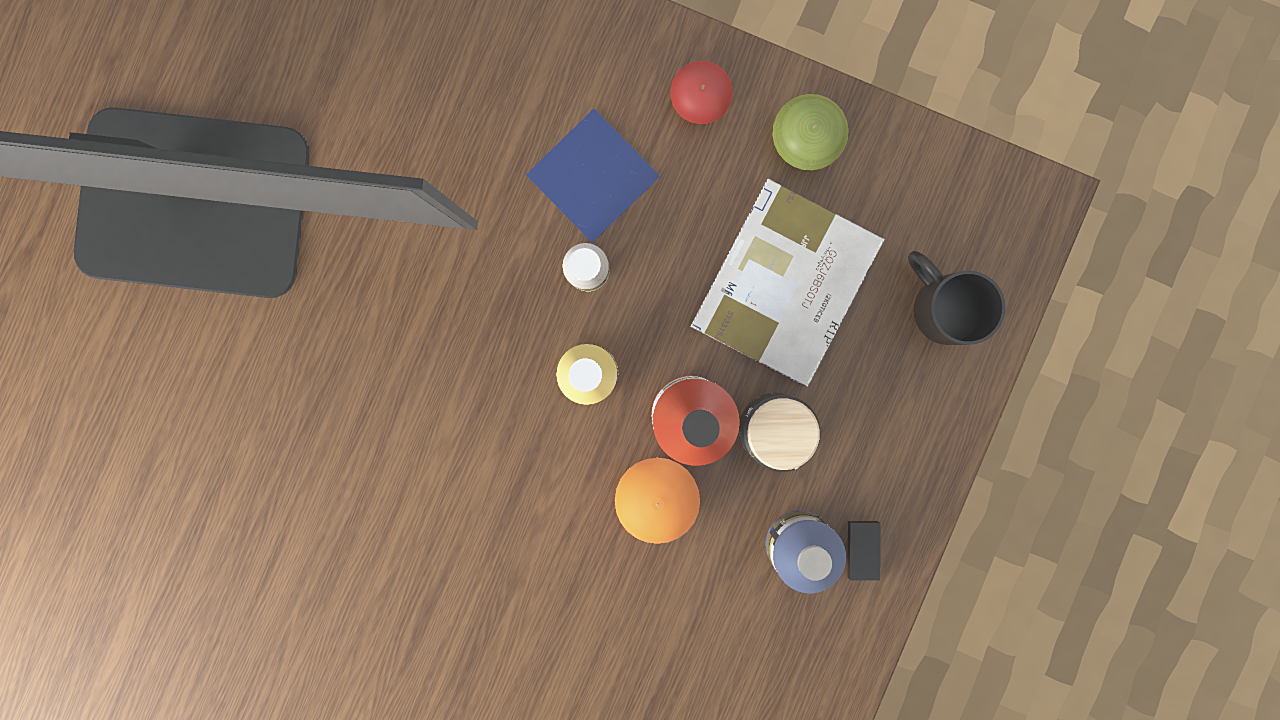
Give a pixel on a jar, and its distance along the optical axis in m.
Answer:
(779, 431), 1.501 m

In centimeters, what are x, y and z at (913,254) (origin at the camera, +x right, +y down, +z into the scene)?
(26.0, -10.0, 154.0)

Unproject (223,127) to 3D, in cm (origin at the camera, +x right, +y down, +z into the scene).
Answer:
(-41.0, -22.9, 159.6)

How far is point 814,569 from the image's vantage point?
1460 millimetres

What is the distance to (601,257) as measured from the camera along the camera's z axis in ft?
5.010

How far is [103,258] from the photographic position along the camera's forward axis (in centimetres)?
159.7

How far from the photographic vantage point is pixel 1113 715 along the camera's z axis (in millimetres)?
2336

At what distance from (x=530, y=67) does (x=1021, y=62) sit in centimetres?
98.7

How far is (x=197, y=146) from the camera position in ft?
5.237

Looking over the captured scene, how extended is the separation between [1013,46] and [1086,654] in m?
0.882

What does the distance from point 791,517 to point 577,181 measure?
39.1 cm

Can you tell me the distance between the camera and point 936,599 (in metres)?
2.335

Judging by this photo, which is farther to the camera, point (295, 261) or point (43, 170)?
point (295, 261)

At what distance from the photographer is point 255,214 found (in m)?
1.597

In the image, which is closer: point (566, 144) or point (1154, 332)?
point (566, 144)

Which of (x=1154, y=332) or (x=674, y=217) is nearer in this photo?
(x=674, y=217)

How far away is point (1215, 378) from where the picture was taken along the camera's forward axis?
2333mm

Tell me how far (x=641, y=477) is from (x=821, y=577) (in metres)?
0.200
